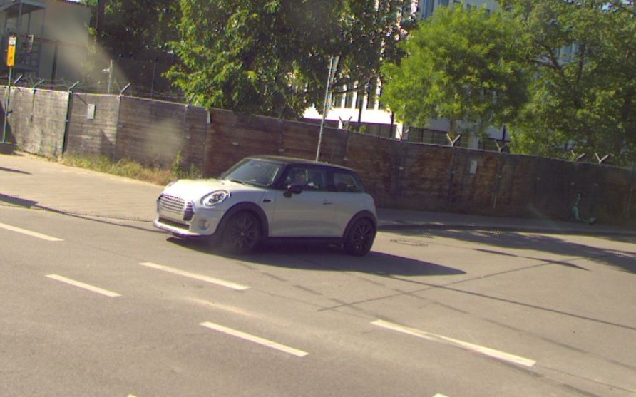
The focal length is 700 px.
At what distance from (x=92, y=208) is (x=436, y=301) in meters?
7.12

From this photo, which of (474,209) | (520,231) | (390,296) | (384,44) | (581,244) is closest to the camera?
(390,296)

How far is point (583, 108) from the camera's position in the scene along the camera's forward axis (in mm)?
34906

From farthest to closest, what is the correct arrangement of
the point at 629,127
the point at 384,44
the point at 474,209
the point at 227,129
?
1. the point at 384,44
2. the point at 629,127
3. the point at 474,209
4. the point at 227,129

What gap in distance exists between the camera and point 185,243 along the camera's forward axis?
1038 cm

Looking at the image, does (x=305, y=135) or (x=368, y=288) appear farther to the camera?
(x=305, y=135)

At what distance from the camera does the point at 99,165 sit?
2023 cm

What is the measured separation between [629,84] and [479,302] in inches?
1009

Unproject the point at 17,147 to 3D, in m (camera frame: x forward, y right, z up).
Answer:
(21.85, -9.73, 1.58)

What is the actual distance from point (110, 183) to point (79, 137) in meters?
4.42

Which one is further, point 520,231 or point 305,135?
point 520,231

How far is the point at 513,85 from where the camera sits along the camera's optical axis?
25.2 metres

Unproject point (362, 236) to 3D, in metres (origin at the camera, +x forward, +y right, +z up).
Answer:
(11.76, 0.70, -0.58)

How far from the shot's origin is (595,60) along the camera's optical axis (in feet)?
115

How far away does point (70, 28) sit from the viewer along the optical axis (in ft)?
149

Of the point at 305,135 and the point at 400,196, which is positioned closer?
the point at 305,135

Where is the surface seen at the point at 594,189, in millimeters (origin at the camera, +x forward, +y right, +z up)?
(30257, 11237, 427)

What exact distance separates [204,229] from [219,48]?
11.3m

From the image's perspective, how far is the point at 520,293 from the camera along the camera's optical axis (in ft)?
33.8

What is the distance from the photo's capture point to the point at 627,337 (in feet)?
27.3

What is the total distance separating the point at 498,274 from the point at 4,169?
12160 millimetres

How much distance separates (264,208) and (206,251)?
106 cm

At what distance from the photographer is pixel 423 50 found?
2631 centimetres
